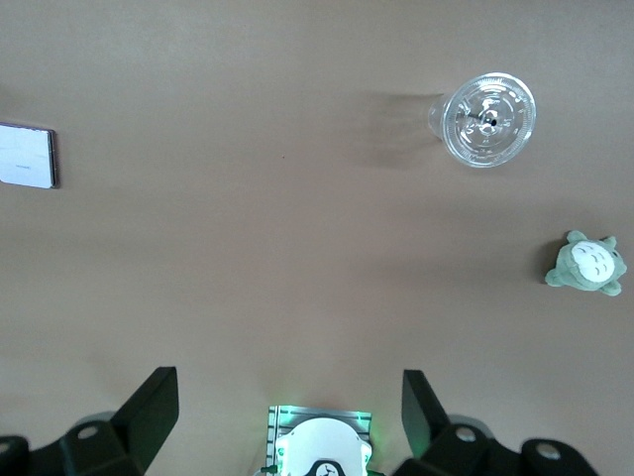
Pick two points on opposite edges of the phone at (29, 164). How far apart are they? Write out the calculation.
Physical size ≈ 8.7 cm
Opposite edges: (29, 127), (29, 186)
Apparent size = 186 − 127 = 59 px
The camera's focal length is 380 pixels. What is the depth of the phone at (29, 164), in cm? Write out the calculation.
Distance = focal length × physical size / apparent size = 380 × 8.7 / 59 = 56.0 cm
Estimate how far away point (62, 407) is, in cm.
73.6
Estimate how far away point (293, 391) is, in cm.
71.8
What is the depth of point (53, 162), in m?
0.565
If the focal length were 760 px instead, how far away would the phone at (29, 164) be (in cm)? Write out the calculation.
Distance = focal length × physical size / apparent size = 760 × 8.7 / 59 = 112.1 cm
